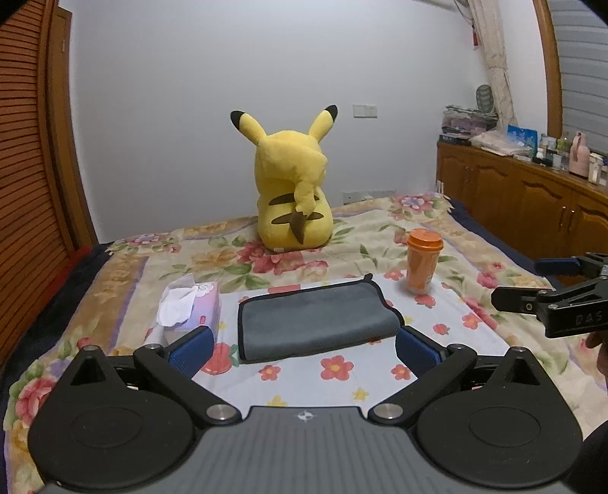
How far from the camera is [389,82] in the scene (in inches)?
62.02

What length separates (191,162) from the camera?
1587mm

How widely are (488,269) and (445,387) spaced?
0.81 metres

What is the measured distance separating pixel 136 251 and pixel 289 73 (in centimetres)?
136.1

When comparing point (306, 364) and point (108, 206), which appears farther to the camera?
point (108, 206)

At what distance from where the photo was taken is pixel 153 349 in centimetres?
9.2

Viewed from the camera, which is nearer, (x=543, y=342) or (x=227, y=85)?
(x=543, y=342)

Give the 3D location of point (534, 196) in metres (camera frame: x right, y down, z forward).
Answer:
(1.175, -0.344, 1.077)

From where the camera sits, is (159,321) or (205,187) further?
(205,187)

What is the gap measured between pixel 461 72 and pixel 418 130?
2.218 ft

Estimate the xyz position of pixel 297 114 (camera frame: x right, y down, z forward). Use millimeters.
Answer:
(-57, -928, 1596)

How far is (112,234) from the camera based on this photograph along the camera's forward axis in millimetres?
1663

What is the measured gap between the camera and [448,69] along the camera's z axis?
1.55 m

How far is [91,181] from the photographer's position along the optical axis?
4.755 ft

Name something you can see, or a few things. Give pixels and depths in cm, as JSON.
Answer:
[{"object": "wooden cabinet", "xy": [532, 197], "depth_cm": 109.3}, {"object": "grey towel", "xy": [317, 317], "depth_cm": 53.6}, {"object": "flowered bedspread", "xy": [342, 243], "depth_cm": 87.8}, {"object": "orange lidded cup", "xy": [423, 262], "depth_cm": 56.2}, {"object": "lilac tissue box", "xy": [192, 306], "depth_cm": 49.8}, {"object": "yellow plush toy", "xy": [293, 186], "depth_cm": 79.0}]

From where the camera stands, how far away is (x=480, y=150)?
1.43m

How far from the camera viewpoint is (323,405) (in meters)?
0.38

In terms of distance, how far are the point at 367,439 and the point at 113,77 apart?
2.06m
